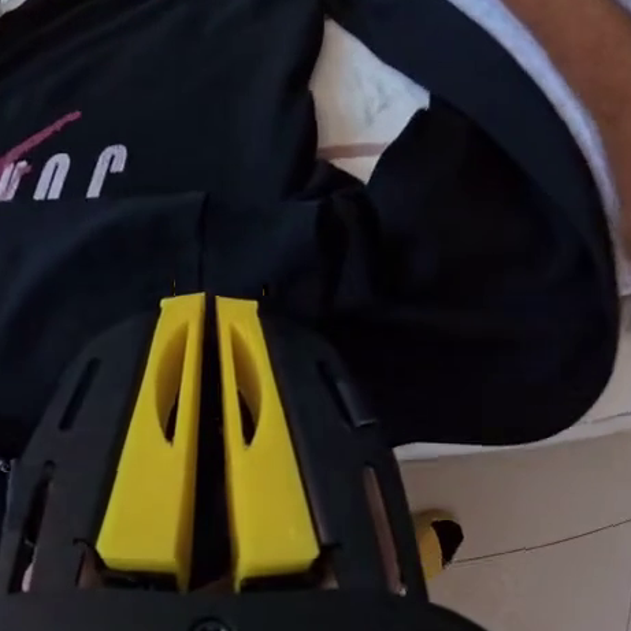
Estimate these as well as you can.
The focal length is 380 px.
1. Estimate the camera's range to the point at x=160, y=117. Round it.
25 centimetres from the camera.
2. Which of the point at x=437, y=398 or the point at x=374, y=132 is the shorter distance from the camera?
Going with the point at x=437, y=398.
3. Estimate the distance from the camera to the point at x=123, y=523. Round it.
It's 5 centimetres away.
4. What is the Euclidean distance between the point at x=65, y=564 and the point at x=437, y=398? Round it.
16 centimetres or so.
5. Need the camera-distance difference: the point at x=507, y=201 minus the point at x=65, y=564. Round it.
The point at x=507, y=201 is farther by 14 centimetres.
6. If I'm looking through this camera, how far away is the point at x=315, y=137? Round it.
Estimated at 22 centimetres.
